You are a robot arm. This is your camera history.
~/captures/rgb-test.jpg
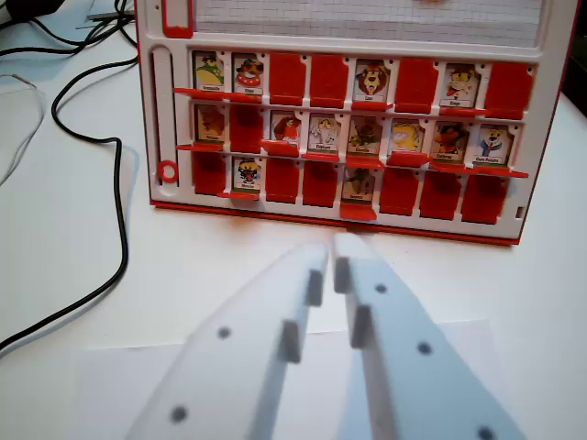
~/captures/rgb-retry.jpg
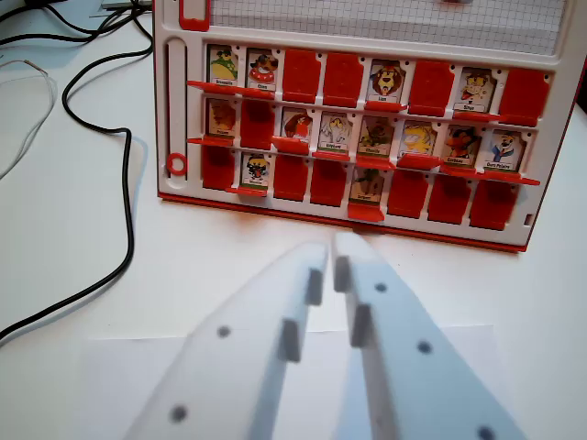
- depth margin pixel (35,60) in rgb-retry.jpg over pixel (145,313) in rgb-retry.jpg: 6.4 in.
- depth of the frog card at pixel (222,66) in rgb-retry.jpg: 9.8 in.
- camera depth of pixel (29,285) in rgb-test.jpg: 10.1 in.
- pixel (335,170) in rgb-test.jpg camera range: 10.1 in.
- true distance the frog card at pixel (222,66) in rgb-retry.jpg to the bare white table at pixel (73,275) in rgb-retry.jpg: 8.1 in.
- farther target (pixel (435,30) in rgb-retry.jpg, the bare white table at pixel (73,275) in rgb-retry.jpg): The bare white table at pixel (73,275) in rgb-retry.jpg.
